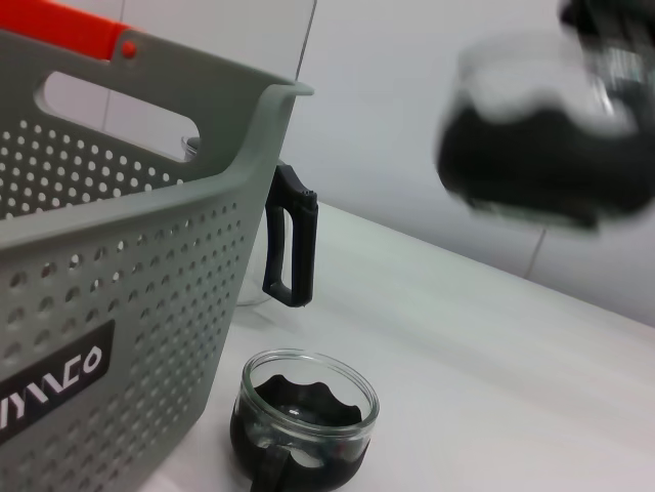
I wonder if the spot at x=445, y=249 is further away from the camera than the spot at x=512, y=475. True or false?
Answer: true
How far off is the spot at x=543, y=259 from whoever took this picture? A rough figure will do.
Answer: about 0.86 m
How much is the distance from the teacup at x=304, y=424 to the spot at x=619, y=316? A rough figure will do.
Answer: about 0.64 m
The teacup at x=304, y=424 vs the spot at x=619, y=316: is the first one nearer the camera? True or false?
Answer: true
What is the distance between the camera and the spot at x=156, y=163? A rough figure will do.
Answer: about 0.37 m
Say whether the spot at x=626, y=372 is located less than 0.8 m from the camera that shot this. True or false?
Answer: true
How far apart are the spot at x=626, y=372 and the spot at x=543, y=259 in real space, point to point? A rough figure will do.
Answer: about 0.26 m
